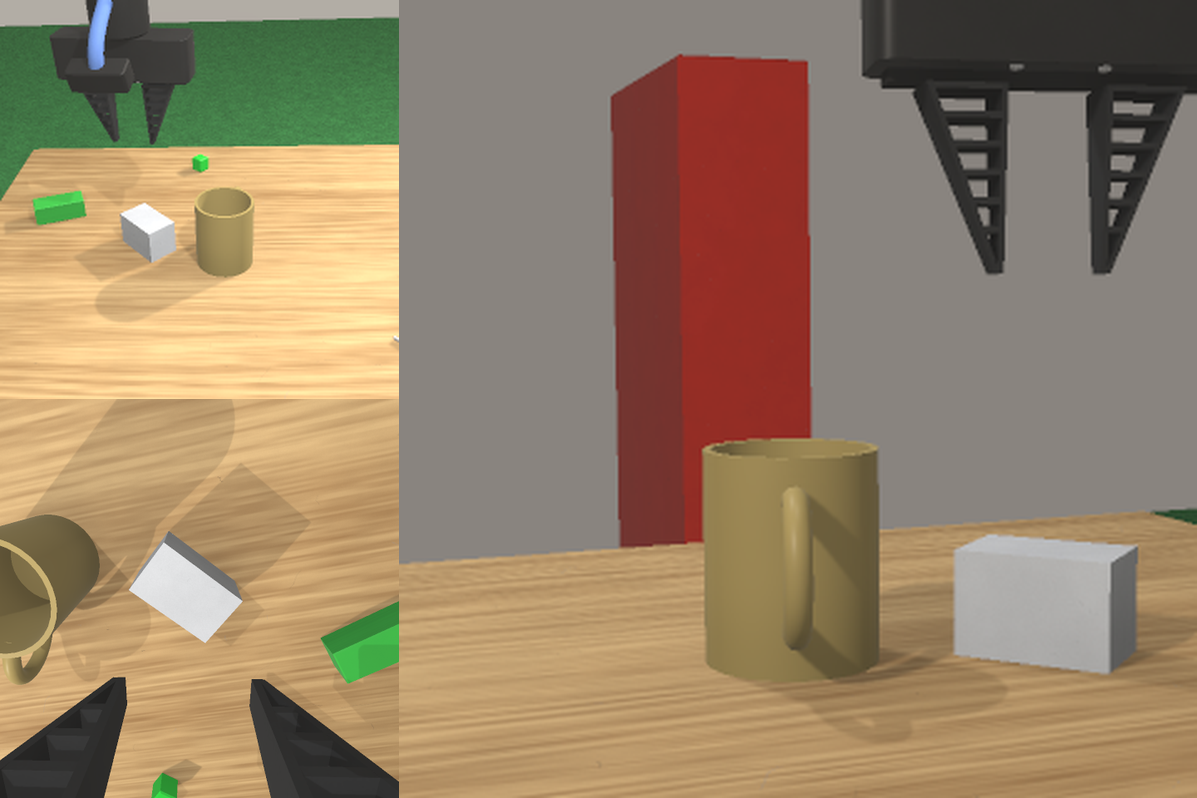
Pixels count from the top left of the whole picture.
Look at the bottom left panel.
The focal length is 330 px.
The spot at (305,631) and the spot at (178,448): which of them is farther from the lens?
spot at (305,631)
Find the depth of the block at (186,587). Measure in mm. Roughly is fine. Number only.
199
From where this photo was taken, how far away is the spot at (83,439) (mm)? Roughly is fine. Number only.
204
How far is the spot at (296,436) to the block at (186,587) (mm)? Roughly is fine. Number only.
117
Work out how far the mug at (9,590) is from the camera's viewpoint. Measure in mm. Roughly is fine. Number only.
218
How far is the spot at (360,553) from the mug at (9,590) (mm)? Roughly is fine. Number only.
246
Tell me the distance from the viewpoint to the spot at (360,553). Measure in mm. Roughly is fine. Number only.
236
